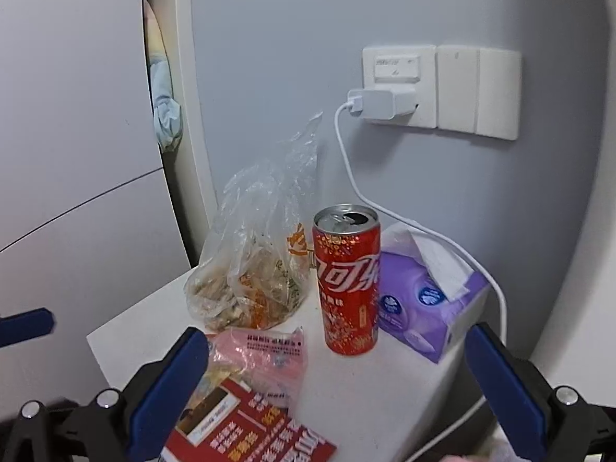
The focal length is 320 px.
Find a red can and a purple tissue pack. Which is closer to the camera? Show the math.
Red can: pixel (345, 231), depth ≈ 24.1 cm
Purple tissue pack: pixel (415, 311), depth ≈ 28.7 cm
Depths: 24.1 < 28.7
Answer: red can
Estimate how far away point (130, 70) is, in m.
0.40
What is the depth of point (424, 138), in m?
0.32
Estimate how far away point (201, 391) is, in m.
0.27
